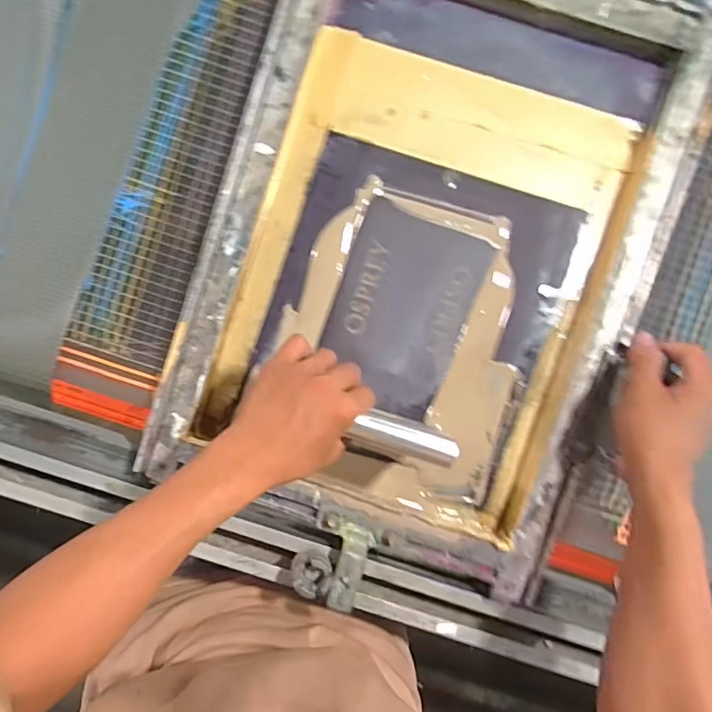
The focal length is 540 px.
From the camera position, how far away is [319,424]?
39.1 cm

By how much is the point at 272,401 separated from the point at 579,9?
1.474ft

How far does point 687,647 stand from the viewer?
38.1 cm

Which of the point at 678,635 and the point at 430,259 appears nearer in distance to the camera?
the point at 678,635

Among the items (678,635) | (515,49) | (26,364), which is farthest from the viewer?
(515,49)

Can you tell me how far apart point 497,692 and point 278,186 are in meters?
1.391

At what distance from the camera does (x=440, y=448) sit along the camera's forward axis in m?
0.430

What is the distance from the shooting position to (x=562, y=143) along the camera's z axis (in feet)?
1.835

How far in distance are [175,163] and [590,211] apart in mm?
402

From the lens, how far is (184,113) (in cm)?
52.8

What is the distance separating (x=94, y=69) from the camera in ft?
1.688

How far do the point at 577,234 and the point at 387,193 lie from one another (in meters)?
0.186

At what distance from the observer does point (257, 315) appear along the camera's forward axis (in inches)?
20.78

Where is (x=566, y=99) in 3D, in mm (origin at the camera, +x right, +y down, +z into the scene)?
(199, -247, 573)

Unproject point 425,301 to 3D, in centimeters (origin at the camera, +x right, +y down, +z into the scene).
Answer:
(6.4, -5.1, 54.3)

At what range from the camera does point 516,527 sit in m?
0.523

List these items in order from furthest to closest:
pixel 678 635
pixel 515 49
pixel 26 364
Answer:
pixel 515 49
pixel 26 364
pixel 678 635

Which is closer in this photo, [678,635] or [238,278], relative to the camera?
[678,635]

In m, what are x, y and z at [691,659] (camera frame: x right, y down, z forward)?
(0.222, 0.205, 0.376)

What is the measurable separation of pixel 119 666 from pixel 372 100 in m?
0.572

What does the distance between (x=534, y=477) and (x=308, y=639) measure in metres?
0.258

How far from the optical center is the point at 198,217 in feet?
1.735

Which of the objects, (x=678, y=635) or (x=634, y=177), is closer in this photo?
(x=678, y=635)
